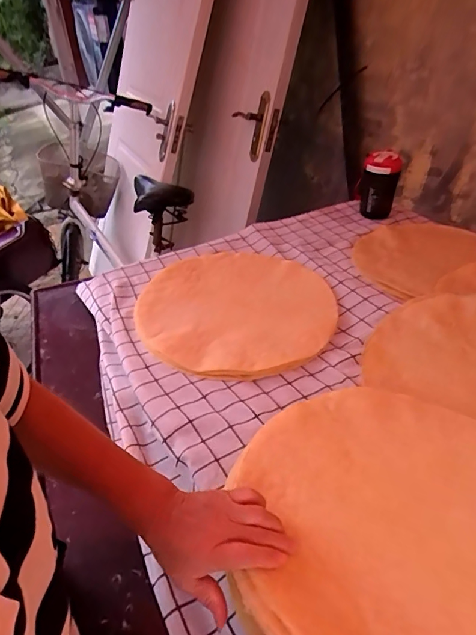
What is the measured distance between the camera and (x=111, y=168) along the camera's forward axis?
195.2cm

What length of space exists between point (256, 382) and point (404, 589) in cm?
30.9

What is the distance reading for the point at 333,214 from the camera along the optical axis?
3.455 feet

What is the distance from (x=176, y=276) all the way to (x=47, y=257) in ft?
3.59

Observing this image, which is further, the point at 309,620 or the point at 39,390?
the point at 39,390

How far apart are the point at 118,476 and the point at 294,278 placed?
53.9 centimetres

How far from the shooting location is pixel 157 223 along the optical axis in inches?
50.40

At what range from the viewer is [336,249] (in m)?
0.92

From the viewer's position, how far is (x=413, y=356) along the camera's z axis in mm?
646

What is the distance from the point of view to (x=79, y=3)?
220.6 cm

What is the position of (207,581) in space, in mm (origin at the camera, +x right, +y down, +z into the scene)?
(-29, 244, 379)

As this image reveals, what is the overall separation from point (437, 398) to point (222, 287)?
43.5cm

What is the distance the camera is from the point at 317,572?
0.39 m

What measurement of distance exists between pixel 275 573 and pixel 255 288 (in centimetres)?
53.9

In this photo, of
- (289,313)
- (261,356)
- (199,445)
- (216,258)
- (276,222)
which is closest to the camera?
(199,445)

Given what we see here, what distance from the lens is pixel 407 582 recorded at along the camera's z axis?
15.57 inches

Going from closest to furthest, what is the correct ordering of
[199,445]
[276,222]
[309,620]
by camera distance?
[309,620]
[199,445]
[276,222]

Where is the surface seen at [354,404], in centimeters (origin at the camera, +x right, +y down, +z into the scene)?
(15.8, 11.8, 55.4)

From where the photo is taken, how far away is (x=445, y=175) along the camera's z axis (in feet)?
3.58

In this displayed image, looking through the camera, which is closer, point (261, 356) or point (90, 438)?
point (90, 438)

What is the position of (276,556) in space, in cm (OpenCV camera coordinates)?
(3.5, 22.0, 37.8)

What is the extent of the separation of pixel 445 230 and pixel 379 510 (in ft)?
2.42
